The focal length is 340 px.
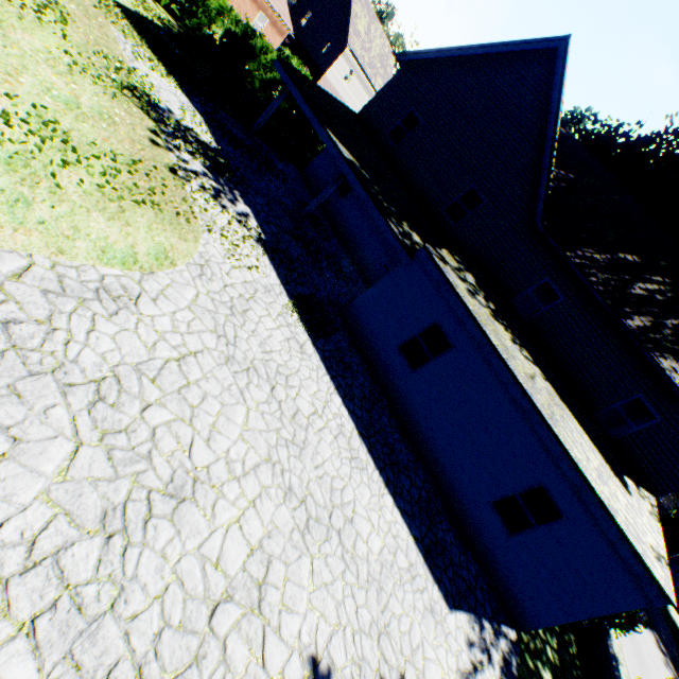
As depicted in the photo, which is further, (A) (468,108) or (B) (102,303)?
(A) (468,108)

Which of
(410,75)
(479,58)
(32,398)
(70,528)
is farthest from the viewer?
(410,75)

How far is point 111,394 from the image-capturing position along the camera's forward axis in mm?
4223

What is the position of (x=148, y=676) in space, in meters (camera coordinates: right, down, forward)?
(-1.73, 3.05, 3.07)

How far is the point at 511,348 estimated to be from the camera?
10.1m

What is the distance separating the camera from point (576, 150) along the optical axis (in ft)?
54.0

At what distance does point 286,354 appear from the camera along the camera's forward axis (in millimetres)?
7652

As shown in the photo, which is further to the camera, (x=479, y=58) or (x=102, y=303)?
(x=479, y=58)

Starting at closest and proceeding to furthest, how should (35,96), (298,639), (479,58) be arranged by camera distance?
(298,639), (35,96), (479,58)

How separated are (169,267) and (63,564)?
4.71 meters

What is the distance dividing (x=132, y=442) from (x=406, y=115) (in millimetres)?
17679

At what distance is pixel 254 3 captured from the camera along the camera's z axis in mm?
28391

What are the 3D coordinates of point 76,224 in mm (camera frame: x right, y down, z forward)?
(-4058, -1779, 5246)

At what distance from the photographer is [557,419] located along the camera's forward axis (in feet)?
29.9

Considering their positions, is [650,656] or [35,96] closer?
[35,96]

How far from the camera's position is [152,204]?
6.96 m

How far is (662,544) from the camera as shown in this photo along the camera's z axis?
905cm

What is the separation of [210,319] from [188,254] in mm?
1655

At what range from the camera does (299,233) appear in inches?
505

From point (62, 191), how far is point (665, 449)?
1735cm

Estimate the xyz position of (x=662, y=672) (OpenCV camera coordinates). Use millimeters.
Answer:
(17247, 17757, 18125)

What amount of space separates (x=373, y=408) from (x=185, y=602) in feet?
21.2

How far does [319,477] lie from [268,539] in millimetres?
1626
